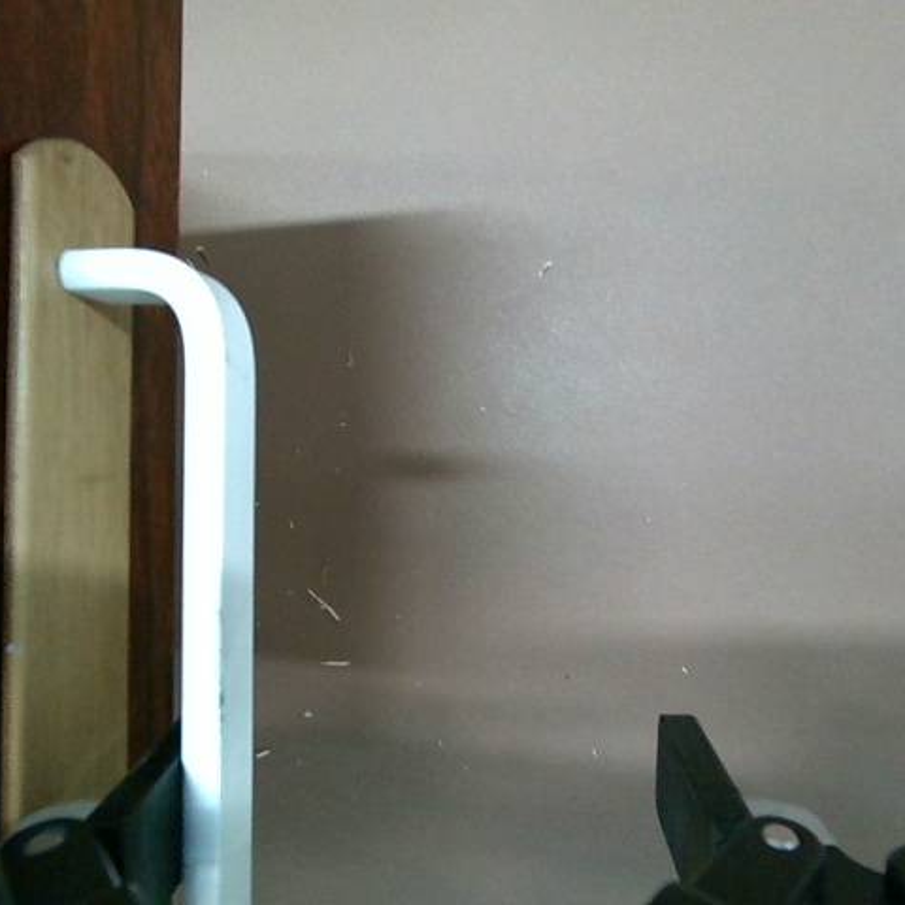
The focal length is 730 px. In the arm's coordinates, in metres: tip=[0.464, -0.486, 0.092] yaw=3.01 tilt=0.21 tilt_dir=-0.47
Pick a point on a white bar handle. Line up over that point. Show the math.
White bar handle: at (102, 274)
Going straight down, the gripper lands at: (521, 626)
Offset right in the image ≈ -0.052 m
Offset up in the image ≈ 0.098 m
Image right, in the arm's axes = (cos(yaw), sin(yaw)) = (cos(3.01), sin(3.01)) = (-0.991, 0.131)
Image up, in the arm's axes = (-sin(yaw), cos(yaw)) = (-0.131, -0.991)
Move = offset right × image right + offset up × image up = -0.052 × (-0.991, 0.131) + 0.098 × (-0.131, -0.991) = (0.039, -0.104) m
New position = tip + move = (0.464, -0.486) + (0.039, -0.104) = (0.503, -0.590) m
Length of the move = √(0.039² + (-0.104)²) = 0.111 m
Lined up before moving (within 0.02 m)? 0.111 ≥ 0.02, so no
